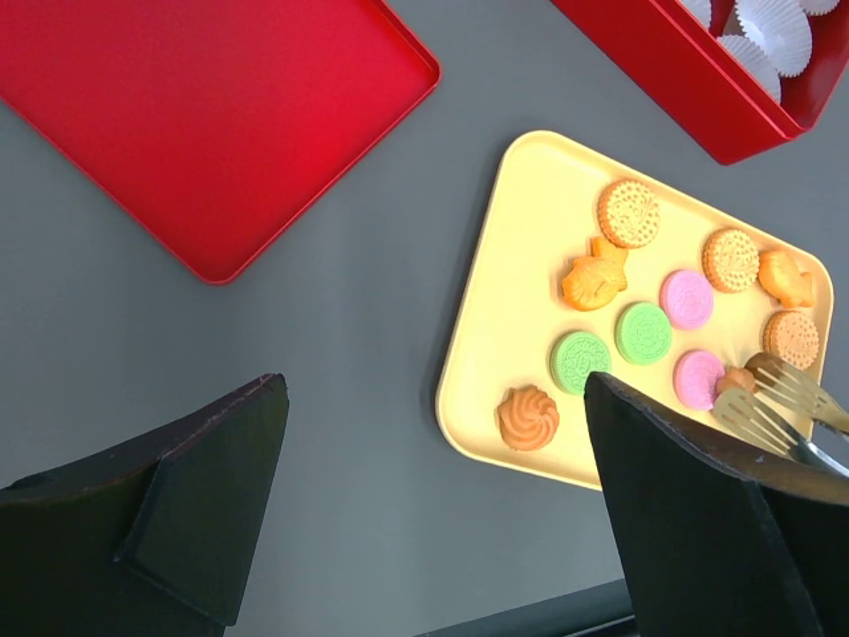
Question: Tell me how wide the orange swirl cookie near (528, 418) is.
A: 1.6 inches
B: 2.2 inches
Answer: A

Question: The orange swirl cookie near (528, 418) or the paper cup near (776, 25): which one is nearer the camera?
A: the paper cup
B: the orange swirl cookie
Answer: B

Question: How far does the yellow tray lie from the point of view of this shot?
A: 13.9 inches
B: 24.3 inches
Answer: A

